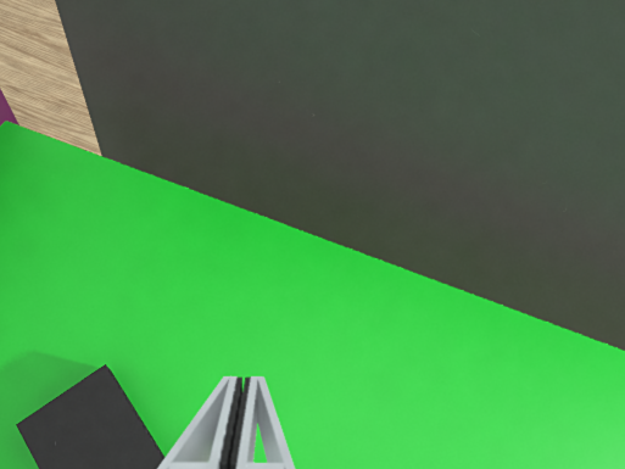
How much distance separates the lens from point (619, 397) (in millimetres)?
418

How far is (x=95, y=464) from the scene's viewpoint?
0.27 meters

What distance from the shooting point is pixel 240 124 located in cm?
51.1

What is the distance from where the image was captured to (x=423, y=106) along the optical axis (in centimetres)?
41.9

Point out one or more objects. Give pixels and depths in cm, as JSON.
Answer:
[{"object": "box", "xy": [91, 444], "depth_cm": 27.7}]

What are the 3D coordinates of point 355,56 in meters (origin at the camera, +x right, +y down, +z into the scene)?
(0.040, -0.168, 0.391)

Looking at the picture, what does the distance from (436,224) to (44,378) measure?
1.530ft

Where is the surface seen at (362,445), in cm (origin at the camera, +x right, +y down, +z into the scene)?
(3.9, 16.5, 34.3)

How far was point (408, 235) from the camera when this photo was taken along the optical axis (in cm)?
61.3

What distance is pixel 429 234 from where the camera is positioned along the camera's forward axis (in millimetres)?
597

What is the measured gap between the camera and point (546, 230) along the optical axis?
52.6 cm

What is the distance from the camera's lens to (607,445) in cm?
39.3

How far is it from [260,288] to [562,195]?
0.34m
